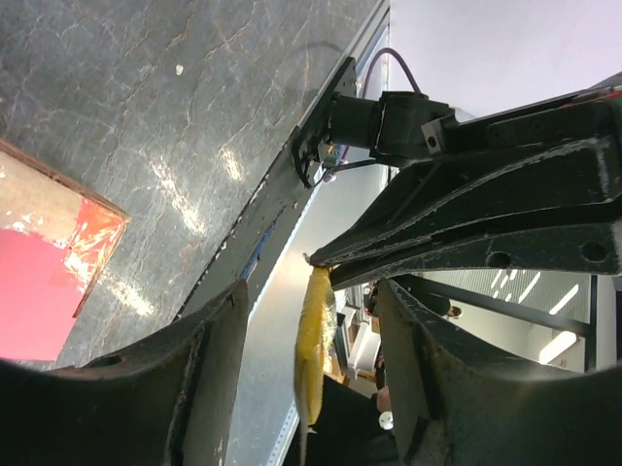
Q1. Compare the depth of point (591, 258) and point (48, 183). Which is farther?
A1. point (48, 183)

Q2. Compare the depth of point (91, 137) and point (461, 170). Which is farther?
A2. point (91, 137)

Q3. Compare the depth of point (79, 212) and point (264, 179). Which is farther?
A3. point (264, 179)

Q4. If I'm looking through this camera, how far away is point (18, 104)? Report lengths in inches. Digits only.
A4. 6.5

